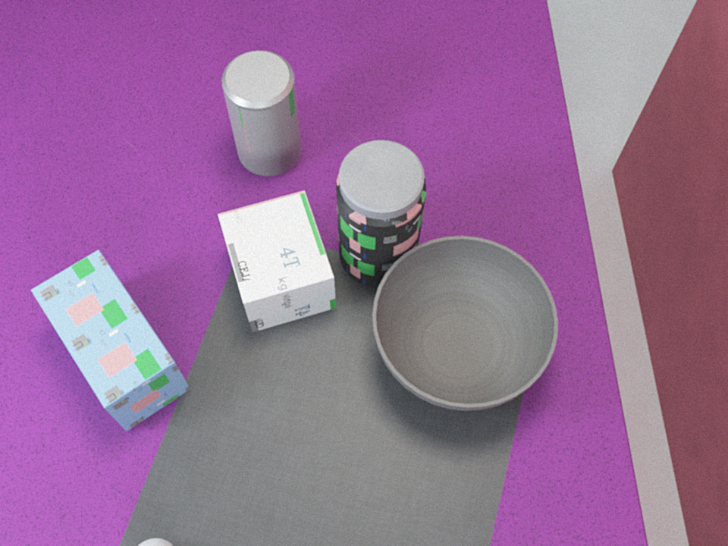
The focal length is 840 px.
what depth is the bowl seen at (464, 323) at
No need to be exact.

It's 31 in away.

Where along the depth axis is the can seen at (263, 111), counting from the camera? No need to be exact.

Close to 30 in.

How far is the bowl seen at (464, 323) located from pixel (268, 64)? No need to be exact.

The distance is about 12 in.

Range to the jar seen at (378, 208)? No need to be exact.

Approximately 27 in.

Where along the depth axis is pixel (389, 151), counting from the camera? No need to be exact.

I'd estimate 28 in.

